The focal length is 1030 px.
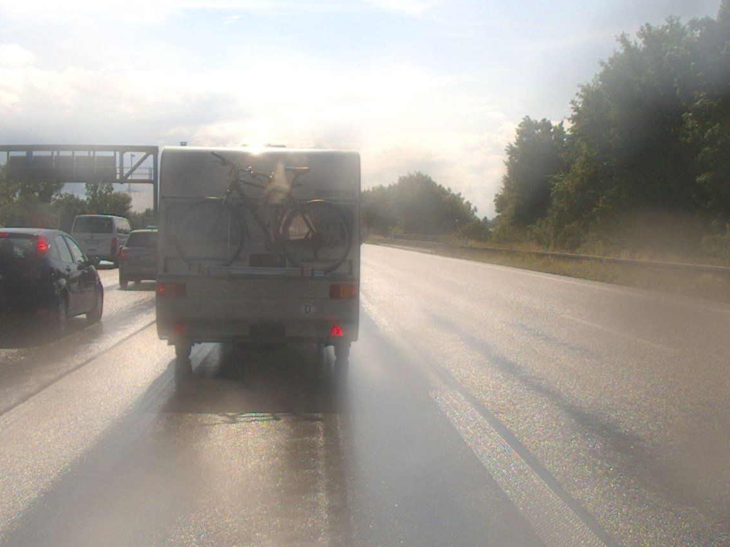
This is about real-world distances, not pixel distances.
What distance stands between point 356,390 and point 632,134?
33.8 meters

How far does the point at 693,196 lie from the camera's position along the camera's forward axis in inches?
1532

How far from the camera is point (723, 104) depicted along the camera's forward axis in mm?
31954

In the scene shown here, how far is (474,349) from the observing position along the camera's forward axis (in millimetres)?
13637

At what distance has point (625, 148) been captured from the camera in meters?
42.0

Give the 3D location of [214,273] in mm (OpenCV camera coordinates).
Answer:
(-1507, -5, 10314)

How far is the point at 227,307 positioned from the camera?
34.8 ft

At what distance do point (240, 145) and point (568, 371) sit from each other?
14.3 feet

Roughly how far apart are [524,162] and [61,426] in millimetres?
60974

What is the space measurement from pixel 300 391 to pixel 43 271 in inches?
208

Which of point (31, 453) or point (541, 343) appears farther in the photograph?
point (541, 343)

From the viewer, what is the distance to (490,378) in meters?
11.1

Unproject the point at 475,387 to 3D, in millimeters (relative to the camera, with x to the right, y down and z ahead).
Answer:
(1092, 1074, 10289)

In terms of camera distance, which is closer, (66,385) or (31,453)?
(31,453)

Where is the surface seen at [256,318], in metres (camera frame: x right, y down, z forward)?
(-1.11, 0.43, 10.54)

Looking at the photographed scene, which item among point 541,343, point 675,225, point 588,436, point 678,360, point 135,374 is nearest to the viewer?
point 588,436

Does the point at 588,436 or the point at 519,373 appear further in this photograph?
the point at 519,373

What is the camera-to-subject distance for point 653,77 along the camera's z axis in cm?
4203

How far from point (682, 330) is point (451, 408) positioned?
28.8 feet

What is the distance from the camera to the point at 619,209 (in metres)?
46.6

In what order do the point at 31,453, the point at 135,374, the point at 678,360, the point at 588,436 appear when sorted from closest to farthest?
the point at 31,453 < the point at 588,436 < the point at 135,374 < the point at 678,360

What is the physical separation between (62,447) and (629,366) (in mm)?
7346

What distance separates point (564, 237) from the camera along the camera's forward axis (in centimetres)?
5205
